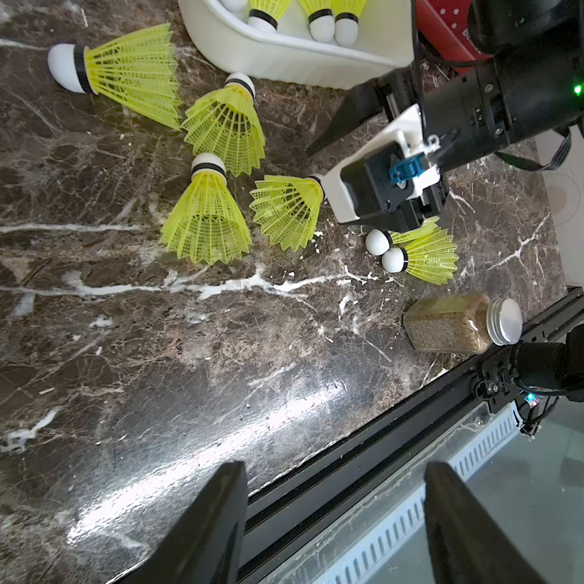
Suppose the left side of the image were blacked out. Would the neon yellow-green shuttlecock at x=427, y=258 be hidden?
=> no
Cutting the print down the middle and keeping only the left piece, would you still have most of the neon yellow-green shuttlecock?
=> no
